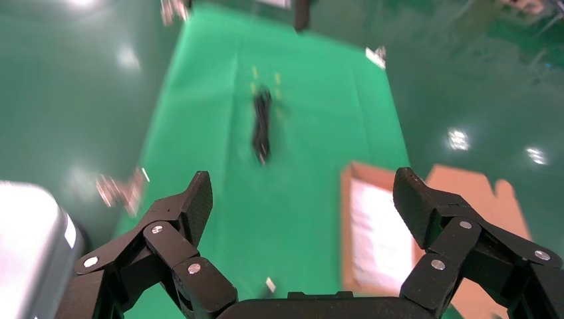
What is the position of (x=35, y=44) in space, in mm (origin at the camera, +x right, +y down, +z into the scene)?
(-501, -238, 580)

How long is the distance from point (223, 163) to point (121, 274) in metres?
0.48

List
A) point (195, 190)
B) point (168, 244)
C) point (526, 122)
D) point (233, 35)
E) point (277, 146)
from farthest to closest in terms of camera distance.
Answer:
point (526, 122) > point (233, 35) > point (277, 146) > point (195, 190) > point (168, 244)

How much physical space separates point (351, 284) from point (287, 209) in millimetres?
173

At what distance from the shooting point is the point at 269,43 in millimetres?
801

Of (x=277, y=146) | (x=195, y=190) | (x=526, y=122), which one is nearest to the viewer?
(x=195, y=190)

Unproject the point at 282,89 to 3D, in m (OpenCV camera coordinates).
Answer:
(-0.002, -0.183, 0.723)

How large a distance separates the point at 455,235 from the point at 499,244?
0.051 ft

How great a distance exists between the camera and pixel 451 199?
117 millimetres

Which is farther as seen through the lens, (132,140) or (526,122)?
(526,122)

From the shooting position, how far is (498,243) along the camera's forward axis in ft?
0.31

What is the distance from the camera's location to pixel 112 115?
1.804ft

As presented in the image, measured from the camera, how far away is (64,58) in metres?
0.58

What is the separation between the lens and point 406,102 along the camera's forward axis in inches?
33.64

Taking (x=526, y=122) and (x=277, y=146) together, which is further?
(x=526, y=122)

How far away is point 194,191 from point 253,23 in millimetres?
817

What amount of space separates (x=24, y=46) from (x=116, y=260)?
71.8cm

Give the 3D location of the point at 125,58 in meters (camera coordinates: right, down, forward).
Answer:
(-0.346, -0.227, 0.627)

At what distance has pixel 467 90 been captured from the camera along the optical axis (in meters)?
1.00

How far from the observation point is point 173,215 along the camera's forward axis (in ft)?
0.35

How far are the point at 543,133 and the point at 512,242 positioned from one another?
4.081ft

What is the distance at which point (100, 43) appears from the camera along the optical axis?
629mm

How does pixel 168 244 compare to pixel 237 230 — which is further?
pixel 237 230
